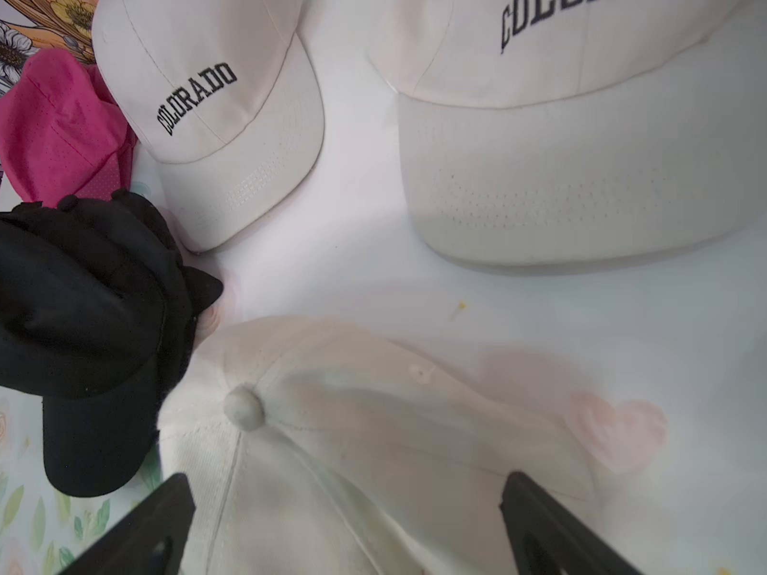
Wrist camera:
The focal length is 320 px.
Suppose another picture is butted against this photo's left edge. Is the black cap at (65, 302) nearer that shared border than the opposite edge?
yes
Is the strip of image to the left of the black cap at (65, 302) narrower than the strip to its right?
yes
